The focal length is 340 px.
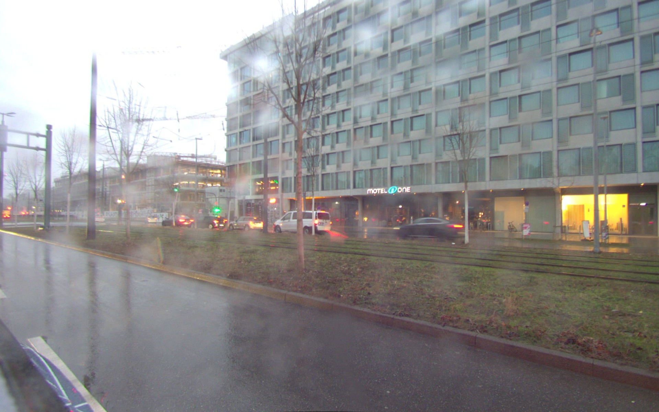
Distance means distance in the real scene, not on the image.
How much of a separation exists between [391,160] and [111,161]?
33.3 metres

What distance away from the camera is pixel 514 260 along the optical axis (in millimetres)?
9790

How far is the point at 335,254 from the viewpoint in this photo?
1118cm

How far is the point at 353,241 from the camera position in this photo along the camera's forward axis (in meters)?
17.4

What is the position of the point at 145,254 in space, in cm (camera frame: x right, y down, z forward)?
(-600, 161, 1146)

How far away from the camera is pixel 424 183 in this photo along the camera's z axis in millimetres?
39319

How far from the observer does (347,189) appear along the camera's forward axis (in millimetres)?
46961

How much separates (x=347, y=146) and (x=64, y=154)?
32709mm

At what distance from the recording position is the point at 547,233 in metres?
31.7

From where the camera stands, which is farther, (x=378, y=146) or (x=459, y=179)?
(x=378, y=146)

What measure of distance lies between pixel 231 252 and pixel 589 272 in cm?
1017

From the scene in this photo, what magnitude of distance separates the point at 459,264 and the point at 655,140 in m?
29.9

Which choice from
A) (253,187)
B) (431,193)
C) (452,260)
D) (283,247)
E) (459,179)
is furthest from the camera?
(253,187)

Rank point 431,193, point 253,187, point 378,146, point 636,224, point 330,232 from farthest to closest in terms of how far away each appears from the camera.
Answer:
point 253,187 → point 378,146 → point 431,193 → point 636,224 → point 330,232

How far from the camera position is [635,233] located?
2902 cm

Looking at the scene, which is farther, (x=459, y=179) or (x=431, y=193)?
(x=431, y=193)

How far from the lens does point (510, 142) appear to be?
33782mm

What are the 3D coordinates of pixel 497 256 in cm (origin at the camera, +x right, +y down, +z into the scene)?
(550, 159, 1085)

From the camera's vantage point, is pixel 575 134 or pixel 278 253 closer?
pixel 278 253

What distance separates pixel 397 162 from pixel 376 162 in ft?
10.2

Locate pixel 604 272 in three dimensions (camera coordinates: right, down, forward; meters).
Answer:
(6.29, 1.48, 7.70)

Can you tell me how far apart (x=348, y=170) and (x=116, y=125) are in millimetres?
34706

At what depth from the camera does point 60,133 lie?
2059 centimetres
